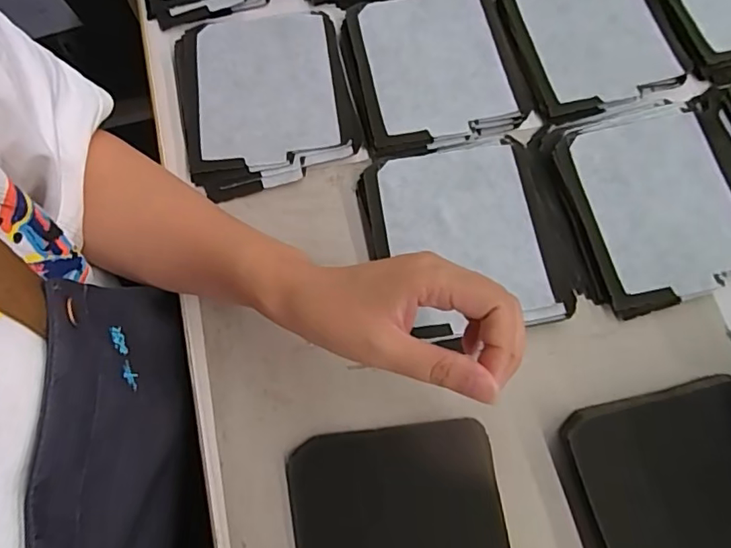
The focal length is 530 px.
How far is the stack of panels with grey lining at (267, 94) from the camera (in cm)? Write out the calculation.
Edge pixels: (240, 16), (284, 185)
True span ~ 14.2 cm
Span in the image = sqrt((284 - 240)**2 + (185 - 16)**2) = 175 px
Distance = focal length * true span / span in the image = 530 * 14.2 / 175 = 43.0 cm
